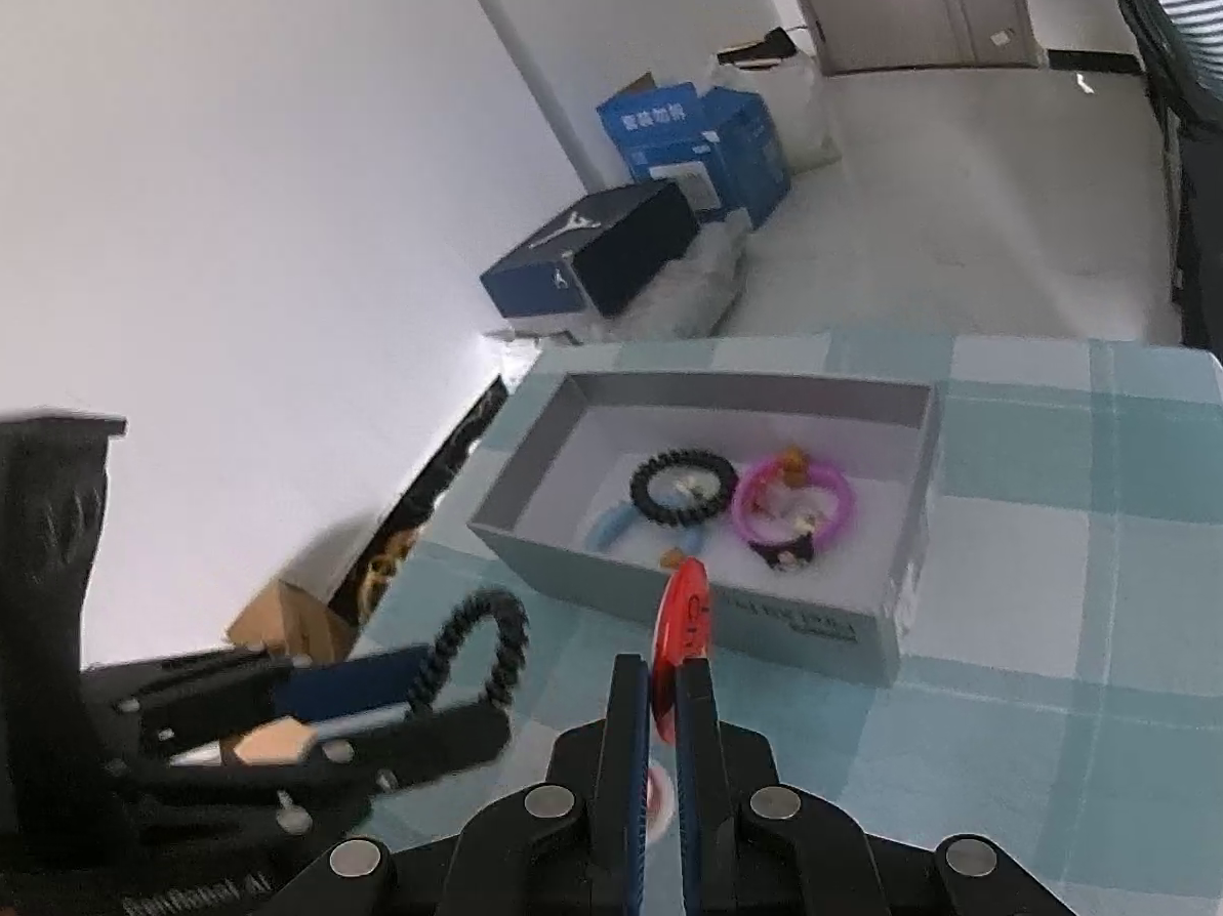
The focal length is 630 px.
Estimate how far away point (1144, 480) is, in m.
0.21
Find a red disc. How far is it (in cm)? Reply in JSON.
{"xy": [683, 635], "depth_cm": 12.3}
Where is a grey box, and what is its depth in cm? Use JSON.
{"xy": [830, 617], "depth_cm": 18.6}
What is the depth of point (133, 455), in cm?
68.7
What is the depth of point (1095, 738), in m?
0.17
